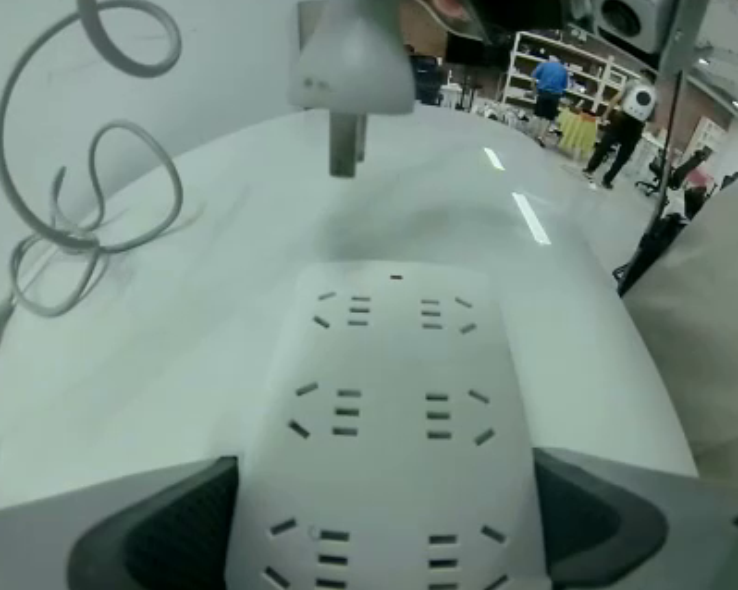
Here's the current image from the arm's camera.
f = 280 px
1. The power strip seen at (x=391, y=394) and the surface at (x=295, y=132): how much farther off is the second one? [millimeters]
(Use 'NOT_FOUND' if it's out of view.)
By about 286 mm.
